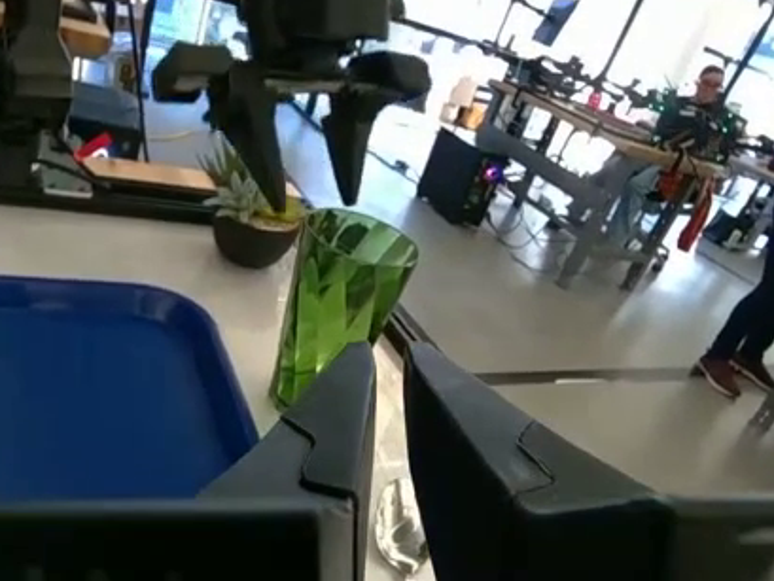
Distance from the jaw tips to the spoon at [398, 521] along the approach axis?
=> 24.7 cm
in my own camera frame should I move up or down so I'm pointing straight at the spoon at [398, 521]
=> down
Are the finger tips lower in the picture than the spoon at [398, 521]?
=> no
